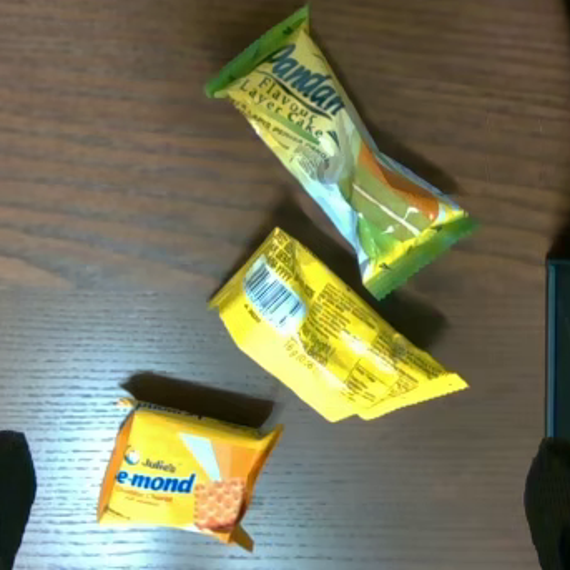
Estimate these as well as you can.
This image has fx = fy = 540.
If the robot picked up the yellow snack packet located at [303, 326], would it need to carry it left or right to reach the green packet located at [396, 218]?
right
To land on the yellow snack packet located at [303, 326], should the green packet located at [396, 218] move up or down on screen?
down
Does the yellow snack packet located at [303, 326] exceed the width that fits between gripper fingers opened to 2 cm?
yes
